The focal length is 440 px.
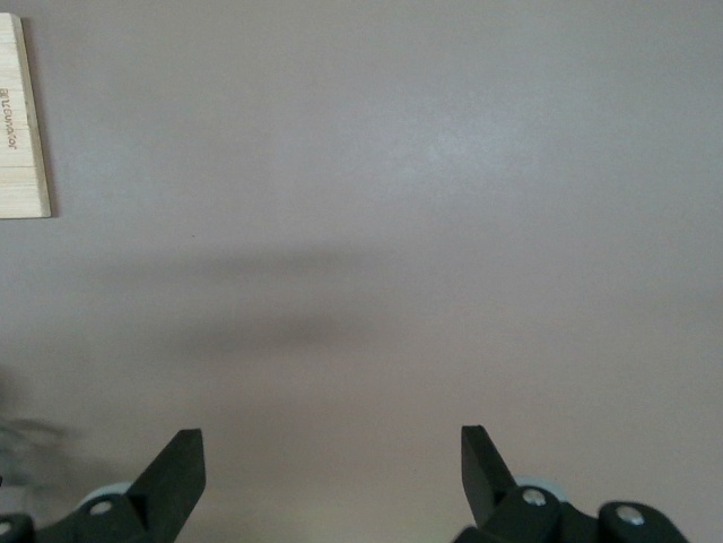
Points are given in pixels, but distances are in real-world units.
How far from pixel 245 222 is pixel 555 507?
1.713ft

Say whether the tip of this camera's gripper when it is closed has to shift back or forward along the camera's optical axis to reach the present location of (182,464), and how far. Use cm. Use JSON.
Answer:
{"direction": "back", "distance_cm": 3.3}

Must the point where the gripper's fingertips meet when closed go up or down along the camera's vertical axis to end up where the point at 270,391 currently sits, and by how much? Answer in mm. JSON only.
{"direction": "down", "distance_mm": 105}

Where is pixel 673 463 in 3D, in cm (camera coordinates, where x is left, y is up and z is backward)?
(-43.9, -26.9, -61.4)

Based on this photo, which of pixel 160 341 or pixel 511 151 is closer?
pixel 511 151

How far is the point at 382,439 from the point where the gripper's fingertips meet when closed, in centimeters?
48.6

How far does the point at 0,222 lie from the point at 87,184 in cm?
12.9

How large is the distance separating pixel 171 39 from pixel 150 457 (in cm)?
56.5

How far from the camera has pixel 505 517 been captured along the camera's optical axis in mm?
99

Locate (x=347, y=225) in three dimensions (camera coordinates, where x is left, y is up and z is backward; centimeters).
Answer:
(2.2, 6.1, -56.6)

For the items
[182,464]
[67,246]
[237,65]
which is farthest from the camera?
[67,246]

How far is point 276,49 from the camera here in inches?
20.93

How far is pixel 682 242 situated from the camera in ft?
1.841

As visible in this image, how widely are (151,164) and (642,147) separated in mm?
621

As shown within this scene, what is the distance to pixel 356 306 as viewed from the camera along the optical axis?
0.584m

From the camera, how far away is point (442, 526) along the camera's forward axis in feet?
2.094

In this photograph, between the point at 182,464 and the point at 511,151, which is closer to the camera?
the point at 182,464

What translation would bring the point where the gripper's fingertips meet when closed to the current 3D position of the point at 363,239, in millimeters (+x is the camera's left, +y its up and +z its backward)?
(-9, 104, -405)

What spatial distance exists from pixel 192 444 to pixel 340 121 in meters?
0.472

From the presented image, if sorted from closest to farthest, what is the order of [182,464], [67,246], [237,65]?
1. [182,464]
2. [237,65]
3. [67,246]

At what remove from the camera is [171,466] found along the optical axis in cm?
12.5

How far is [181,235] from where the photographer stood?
57.3cm

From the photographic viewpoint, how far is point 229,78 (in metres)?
0.538

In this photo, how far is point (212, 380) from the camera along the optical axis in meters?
0.606

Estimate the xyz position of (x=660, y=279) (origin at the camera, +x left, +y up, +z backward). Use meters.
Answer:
(-0.390, -0.009, -0.570)

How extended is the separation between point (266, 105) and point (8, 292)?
1.423 ft

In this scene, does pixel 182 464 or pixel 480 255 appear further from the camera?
pixel 480 255
